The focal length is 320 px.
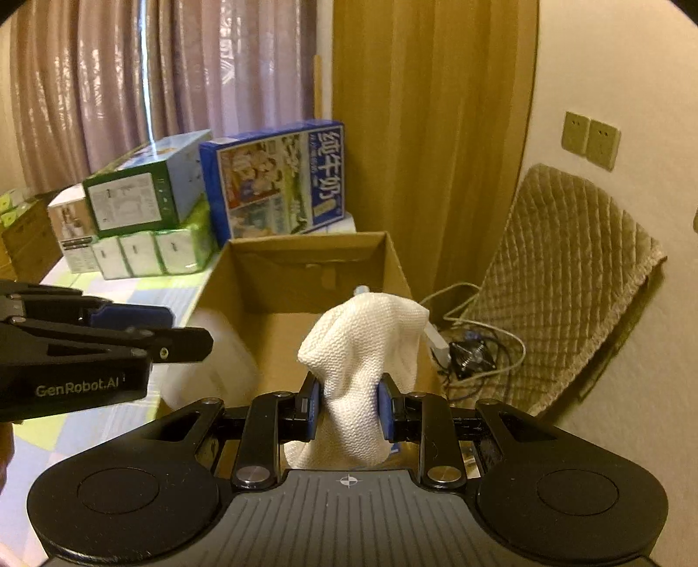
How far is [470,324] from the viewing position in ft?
2.878

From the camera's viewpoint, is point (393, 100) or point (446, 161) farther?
point (446, 161)

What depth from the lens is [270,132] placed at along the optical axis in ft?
1.724

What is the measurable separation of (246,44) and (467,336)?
1.464m

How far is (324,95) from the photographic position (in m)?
0.816

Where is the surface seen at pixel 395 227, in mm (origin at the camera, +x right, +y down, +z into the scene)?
(122, -193, 826)

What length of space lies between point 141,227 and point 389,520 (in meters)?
0.628

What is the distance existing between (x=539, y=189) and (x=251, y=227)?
622 mm

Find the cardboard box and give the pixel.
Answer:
[306, 278]

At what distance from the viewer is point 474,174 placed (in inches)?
29.62

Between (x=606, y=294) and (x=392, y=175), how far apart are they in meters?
0.537

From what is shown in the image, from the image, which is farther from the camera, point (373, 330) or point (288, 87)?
point (288, 87)

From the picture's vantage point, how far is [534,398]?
2.005ft

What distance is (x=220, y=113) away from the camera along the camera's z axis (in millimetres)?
1230

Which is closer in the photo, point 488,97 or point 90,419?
point 90,419

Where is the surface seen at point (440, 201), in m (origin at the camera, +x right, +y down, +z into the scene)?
(0.240, -0.260, 0.794)

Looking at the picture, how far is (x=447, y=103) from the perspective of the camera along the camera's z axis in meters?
0.630

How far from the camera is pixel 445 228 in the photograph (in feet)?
2.776
